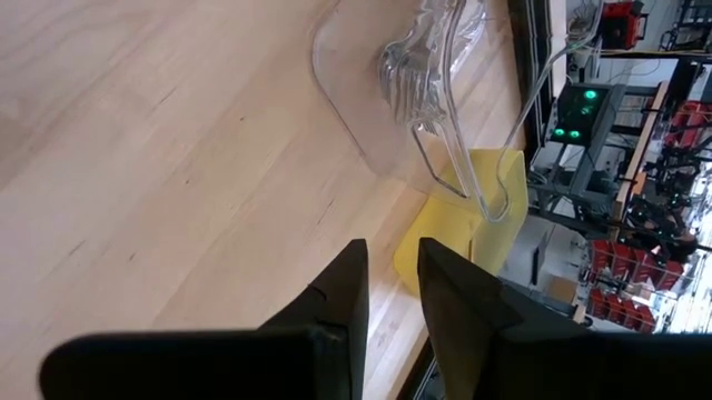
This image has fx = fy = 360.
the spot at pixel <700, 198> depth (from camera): 310.4 centimetres
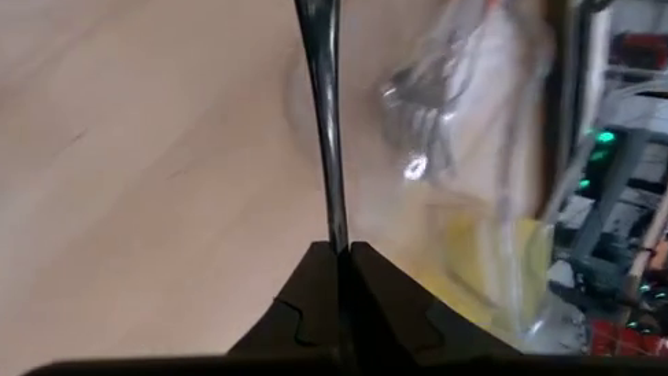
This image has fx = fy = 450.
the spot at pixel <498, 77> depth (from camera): 38.0 centimetres
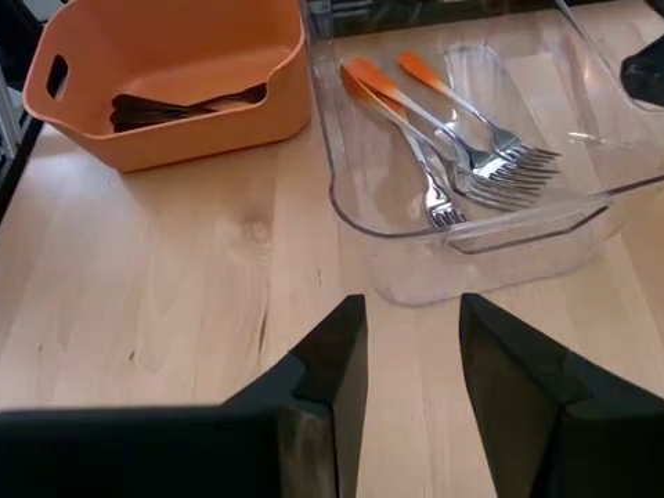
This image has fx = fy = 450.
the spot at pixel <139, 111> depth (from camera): 41.6 centimetres
